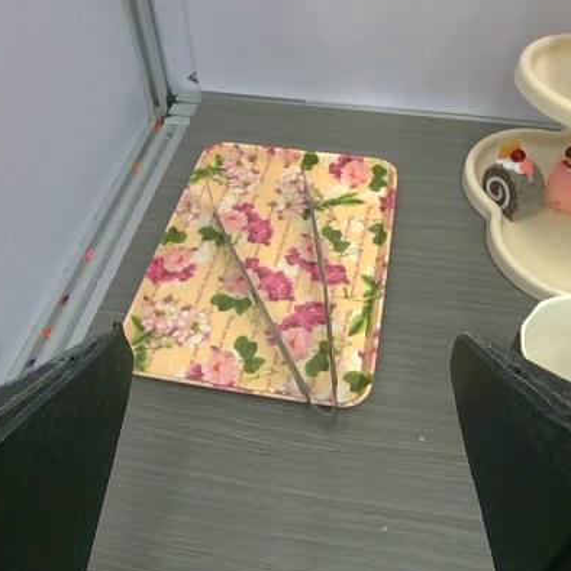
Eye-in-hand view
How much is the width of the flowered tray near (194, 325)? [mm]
Something like 218 mm.

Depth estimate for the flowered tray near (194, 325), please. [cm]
Looks like 48.8 cm.

